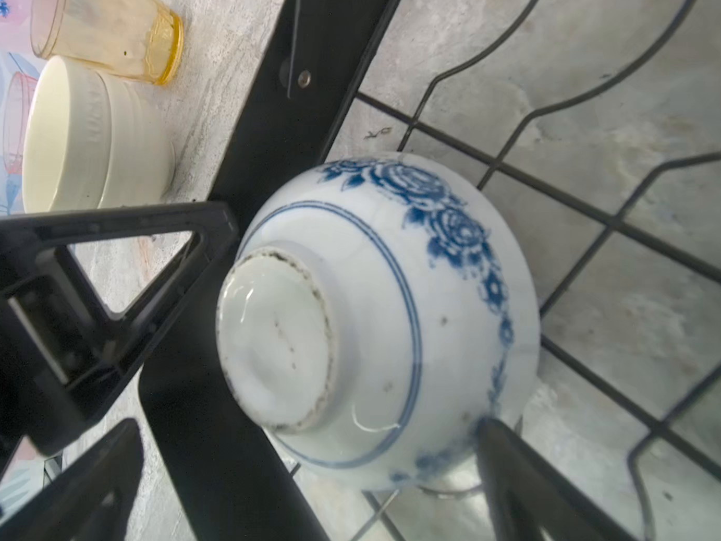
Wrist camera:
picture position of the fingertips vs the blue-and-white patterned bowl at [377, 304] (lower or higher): Lower.
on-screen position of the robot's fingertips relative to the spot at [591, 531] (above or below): Above.
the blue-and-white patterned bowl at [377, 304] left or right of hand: Right.
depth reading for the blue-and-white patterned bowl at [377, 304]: 3 inches.
